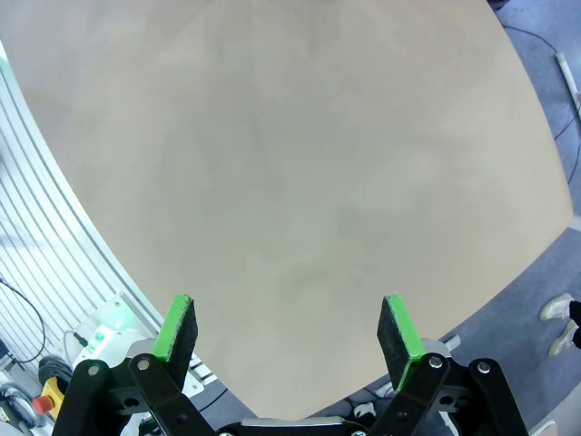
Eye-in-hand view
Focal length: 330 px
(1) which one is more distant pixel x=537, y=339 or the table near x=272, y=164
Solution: Pixel x=537, y=339
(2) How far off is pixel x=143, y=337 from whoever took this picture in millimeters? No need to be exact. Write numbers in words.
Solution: Five hundred sixty millimetres
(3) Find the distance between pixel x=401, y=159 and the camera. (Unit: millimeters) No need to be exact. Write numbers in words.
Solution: Three hundred seventy-four millimetres
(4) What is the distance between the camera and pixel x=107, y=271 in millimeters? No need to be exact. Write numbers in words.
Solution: Five hundred twenty-two millimetres
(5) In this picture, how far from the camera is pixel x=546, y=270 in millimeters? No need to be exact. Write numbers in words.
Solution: One thousand four hundred five millimetres
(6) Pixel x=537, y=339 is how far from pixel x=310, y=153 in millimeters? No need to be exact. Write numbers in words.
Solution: Two thousand six millimetres
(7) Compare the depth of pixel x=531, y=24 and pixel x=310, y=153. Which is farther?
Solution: Pixel x=531, y=24
